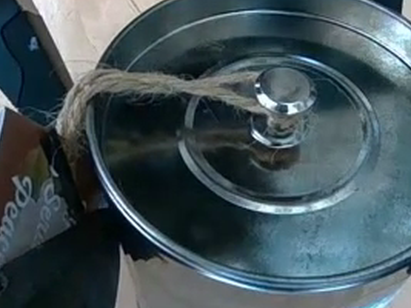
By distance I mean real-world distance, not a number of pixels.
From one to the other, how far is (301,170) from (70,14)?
0.698 feet

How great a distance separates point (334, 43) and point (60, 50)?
17.4 centimetres

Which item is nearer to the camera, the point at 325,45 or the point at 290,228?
the point at 290,228

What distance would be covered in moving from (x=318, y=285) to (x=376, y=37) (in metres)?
0.061

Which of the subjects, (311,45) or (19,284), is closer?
(19,284)

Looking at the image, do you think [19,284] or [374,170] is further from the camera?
[374,170]

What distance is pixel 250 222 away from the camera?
0.086 m

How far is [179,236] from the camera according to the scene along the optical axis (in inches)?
3.32

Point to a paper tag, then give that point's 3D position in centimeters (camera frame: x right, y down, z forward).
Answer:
(14, 215), at (-3.4, 1.1, 9.0)

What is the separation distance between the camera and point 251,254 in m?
0.082

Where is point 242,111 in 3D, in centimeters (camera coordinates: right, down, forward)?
(0.7, -0.8, 10.0)

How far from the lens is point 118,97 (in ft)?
0.338

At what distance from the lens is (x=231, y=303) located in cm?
8.6

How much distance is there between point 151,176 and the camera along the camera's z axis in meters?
0.092

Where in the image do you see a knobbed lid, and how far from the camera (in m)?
(284,137), 0.095 m

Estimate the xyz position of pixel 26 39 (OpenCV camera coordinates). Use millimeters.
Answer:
(-40, -26, 115)

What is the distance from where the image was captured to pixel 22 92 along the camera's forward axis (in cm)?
12.0

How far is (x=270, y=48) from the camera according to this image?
114 millimetres

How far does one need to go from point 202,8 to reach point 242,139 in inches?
1.42
